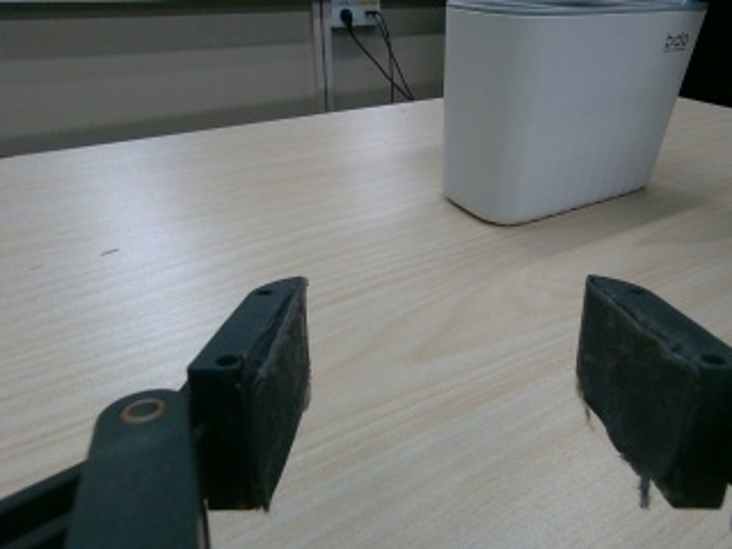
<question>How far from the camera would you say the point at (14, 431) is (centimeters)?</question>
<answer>Approx. 17.0 cm</answer>
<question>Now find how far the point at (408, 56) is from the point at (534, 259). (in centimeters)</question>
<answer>Approx. 156.4 cm</answer>
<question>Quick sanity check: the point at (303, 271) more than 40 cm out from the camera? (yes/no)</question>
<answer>No</answer>
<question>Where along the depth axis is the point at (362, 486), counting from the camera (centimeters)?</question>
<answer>Approx. 14.8 cm</answer>
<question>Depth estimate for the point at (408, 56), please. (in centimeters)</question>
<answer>Approx. 164.2 cm</answer>
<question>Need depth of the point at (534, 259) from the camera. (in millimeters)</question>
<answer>Approx. 254 mm</answer>
